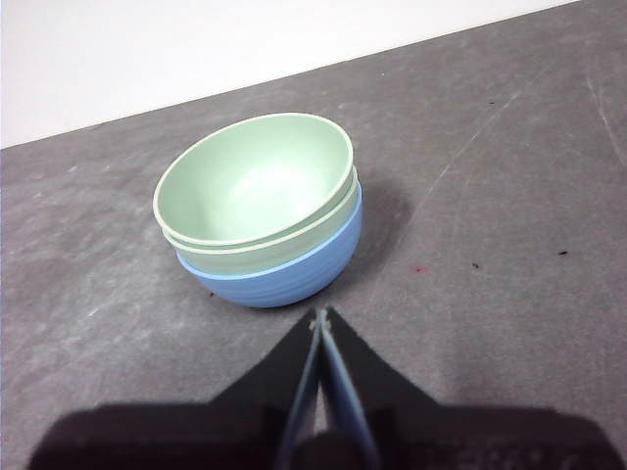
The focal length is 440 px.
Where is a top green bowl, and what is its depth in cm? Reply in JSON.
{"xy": [266, 175], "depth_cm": 35.6}
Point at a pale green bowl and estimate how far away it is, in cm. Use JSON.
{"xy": [251, 258], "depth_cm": 25.1}
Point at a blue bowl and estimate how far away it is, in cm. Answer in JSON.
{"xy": [288, 283], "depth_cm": 26.7}
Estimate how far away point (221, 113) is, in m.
0.688
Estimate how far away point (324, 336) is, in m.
0.111
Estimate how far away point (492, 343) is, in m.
0.244
